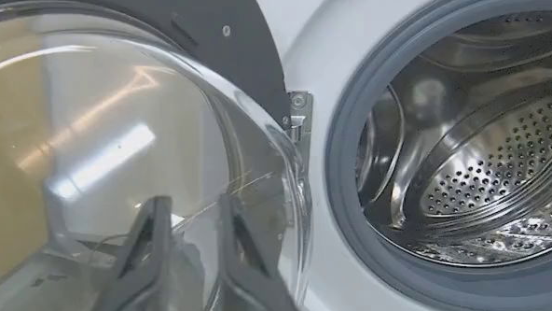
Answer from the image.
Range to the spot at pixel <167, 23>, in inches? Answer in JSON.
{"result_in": 10.4}
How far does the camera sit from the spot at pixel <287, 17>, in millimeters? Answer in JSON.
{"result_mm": 424}
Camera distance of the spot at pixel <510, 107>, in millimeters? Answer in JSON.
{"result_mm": 785}
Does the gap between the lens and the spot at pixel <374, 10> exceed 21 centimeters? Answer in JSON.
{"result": true}
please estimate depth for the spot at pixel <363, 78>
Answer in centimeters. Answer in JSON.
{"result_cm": 44.8}
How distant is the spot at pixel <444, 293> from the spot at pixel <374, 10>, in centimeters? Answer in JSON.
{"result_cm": 30.2}
